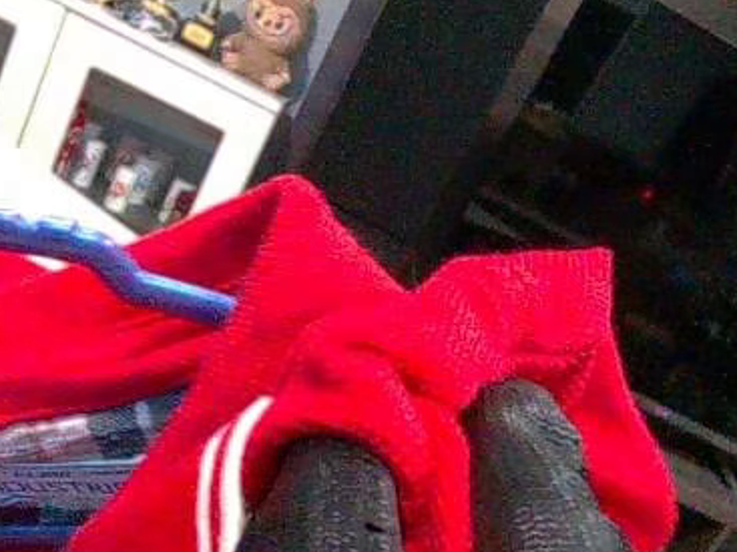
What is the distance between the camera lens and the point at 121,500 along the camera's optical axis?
0.345 feet

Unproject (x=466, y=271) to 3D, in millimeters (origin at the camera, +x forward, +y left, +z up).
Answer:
(93, -11, 0)

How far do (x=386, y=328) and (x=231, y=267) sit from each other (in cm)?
7.8

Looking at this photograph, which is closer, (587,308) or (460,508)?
(460,508)

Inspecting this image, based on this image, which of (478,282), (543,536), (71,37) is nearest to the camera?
(543,536)

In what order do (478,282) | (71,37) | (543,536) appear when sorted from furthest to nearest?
(71,37) > (478,282) > (543,536)

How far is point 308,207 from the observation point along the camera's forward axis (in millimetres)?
122

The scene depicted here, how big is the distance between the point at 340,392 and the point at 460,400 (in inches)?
0.53

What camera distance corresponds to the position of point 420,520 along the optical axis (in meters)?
0.071

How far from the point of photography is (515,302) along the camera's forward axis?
0.306 ft

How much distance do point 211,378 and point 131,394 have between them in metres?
0.050

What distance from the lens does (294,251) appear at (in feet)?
0.375

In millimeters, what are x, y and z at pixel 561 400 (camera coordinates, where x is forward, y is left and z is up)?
(98, -23, -15)

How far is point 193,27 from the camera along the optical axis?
1459 mm

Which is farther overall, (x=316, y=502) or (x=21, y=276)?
(x=21, y=276)

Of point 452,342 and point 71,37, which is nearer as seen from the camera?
point 452,342

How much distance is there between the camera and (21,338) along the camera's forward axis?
0.158m

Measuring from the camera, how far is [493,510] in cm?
6.9

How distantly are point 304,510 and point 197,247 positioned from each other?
0.098 m

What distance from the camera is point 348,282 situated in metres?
0.107

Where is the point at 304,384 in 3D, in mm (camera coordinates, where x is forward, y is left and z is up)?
(77, 6, -10)

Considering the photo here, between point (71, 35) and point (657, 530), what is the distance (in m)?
1.267
